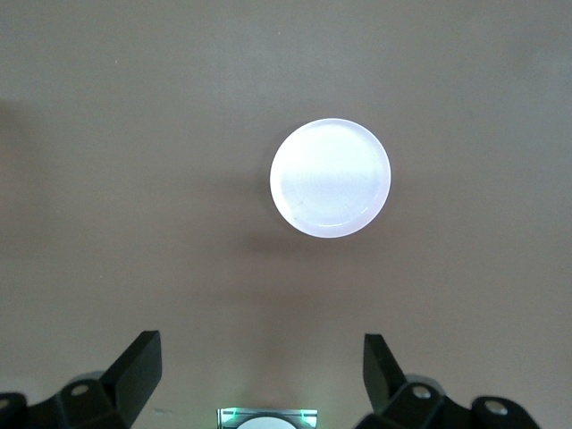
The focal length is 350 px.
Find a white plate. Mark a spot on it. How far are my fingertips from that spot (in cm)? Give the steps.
Where the fingertips would meet: pixel (265, 341), depth ≈ 16.4 cm
White plate: pixel (331, 172), depth ≈ 54.4 cm
Ahead = object depth - fingertip depth = 54.4 - 16.4 = 38.0 cm
Right of the fingertips ≈ 7.8 cm
Down from the fingertips ≈ -12.9 cm
Straight-line distance = √(ahead² + right² + down²) = √(38.0² + 7.8² + (-12.9)²) = 40.9 cm
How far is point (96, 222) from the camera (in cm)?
56.8
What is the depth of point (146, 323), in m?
0.621
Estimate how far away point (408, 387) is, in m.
0.108
